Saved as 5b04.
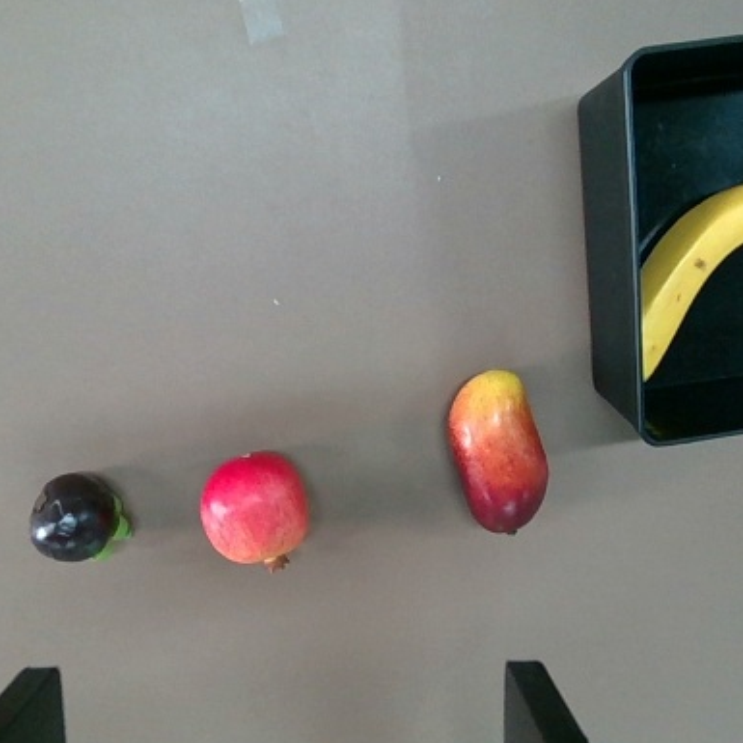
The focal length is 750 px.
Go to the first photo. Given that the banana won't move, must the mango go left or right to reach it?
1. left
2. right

2

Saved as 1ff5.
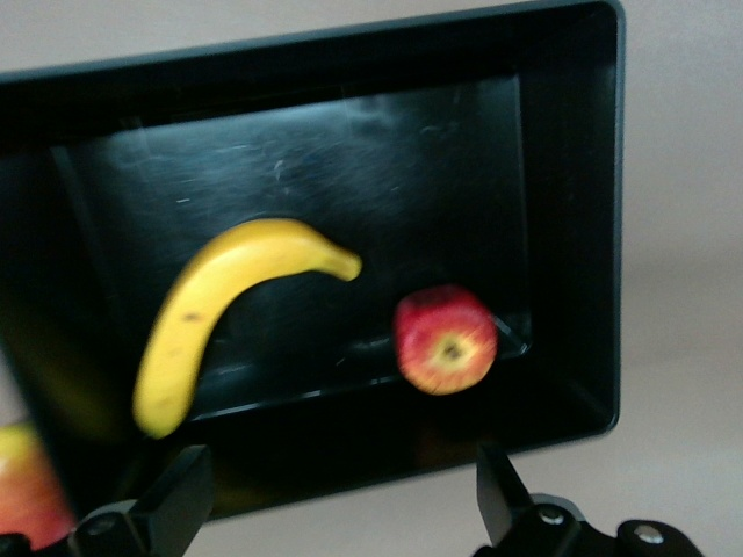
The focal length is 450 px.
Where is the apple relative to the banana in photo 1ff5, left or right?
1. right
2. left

1

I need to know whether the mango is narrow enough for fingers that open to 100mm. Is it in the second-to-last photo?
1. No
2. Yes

2

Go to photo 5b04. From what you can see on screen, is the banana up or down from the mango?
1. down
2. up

2

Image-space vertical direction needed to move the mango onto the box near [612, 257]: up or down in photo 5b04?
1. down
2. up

2

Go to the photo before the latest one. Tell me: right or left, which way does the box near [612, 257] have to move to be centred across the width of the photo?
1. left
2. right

1

